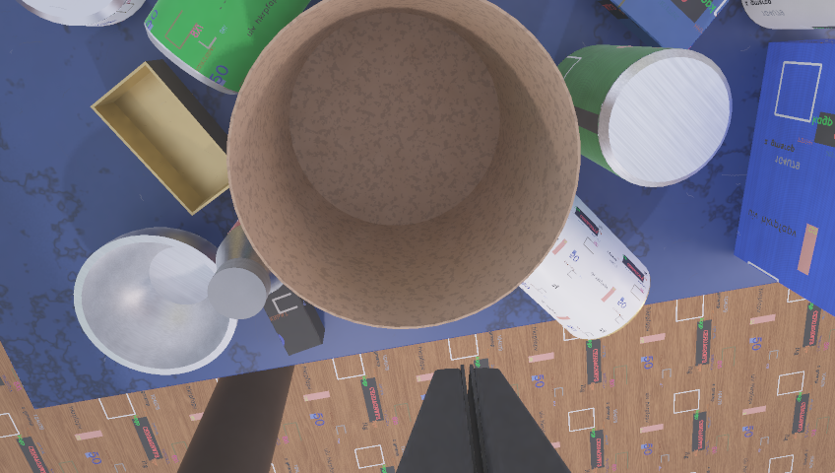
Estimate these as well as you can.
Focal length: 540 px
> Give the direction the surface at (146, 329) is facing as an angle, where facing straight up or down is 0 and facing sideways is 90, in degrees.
Approx. 62°
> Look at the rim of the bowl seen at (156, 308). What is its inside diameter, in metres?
Approx. 0.10 metres
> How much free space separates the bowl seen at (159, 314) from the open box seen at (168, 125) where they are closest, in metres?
Approx. 0.01 metres
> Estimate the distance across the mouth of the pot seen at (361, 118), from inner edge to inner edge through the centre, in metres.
Approx. 0.16 metres
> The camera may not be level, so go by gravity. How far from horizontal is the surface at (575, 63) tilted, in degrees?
Approx. 90°
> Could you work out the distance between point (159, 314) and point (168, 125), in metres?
Approx. 0.14 metres
